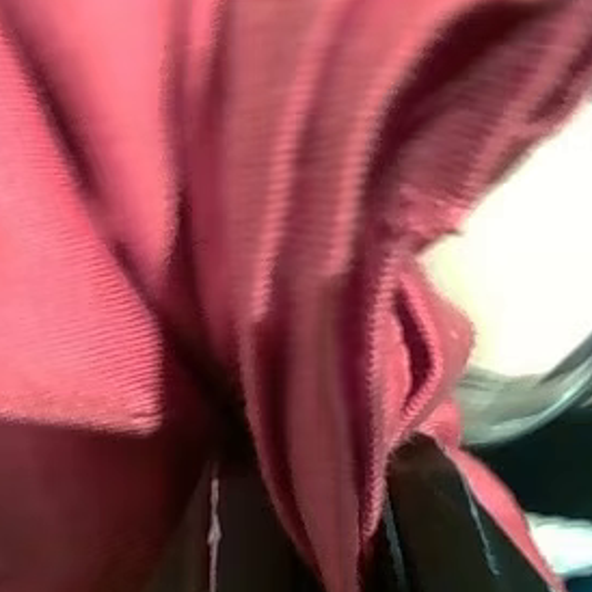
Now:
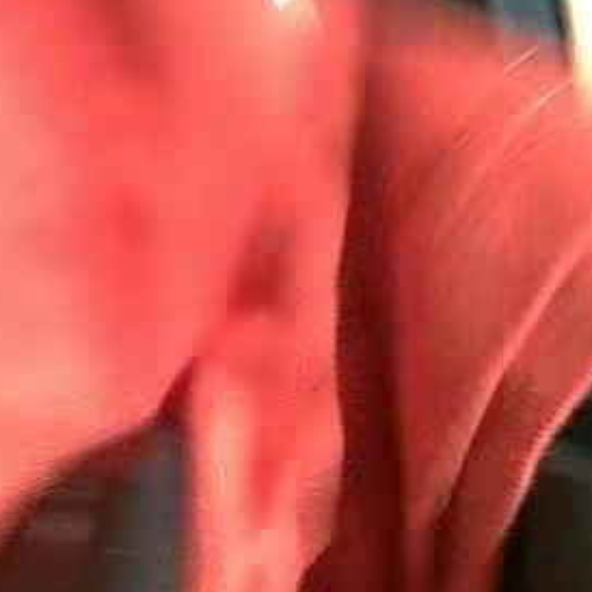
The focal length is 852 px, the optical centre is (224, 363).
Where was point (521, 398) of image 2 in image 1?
moved
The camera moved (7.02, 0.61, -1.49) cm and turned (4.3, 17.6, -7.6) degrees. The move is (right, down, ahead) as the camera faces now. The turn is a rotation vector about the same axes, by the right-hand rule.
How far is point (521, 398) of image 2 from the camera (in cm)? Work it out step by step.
Same point in image 1: it moved, so can't triangulate
Estimated depth ~ 7.8 cm
